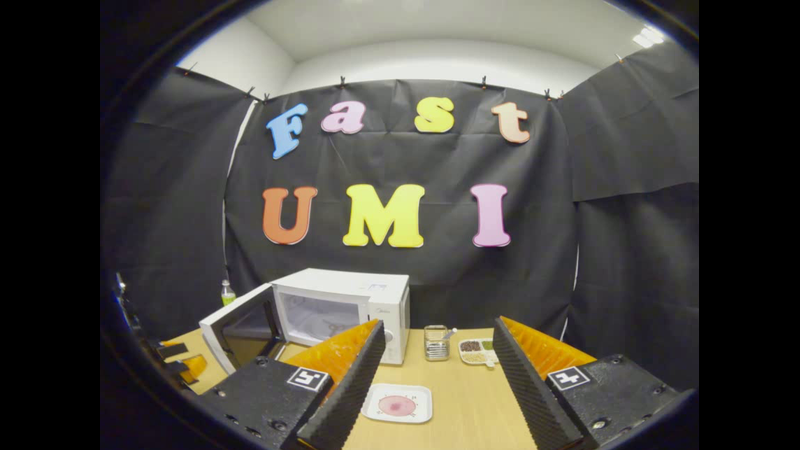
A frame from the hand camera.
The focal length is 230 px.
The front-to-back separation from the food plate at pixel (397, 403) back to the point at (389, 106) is 666 millimetres.
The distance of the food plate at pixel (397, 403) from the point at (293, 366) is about 493 millimetres.
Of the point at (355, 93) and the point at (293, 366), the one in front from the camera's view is the point at (293, 366).
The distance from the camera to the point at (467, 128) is 979 millimetres.
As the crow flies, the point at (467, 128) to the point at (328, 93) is 828 millimetres.
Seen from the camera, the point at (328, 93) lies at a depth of 1055 millimetres.
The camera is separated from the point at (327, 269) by 982 millimetres.
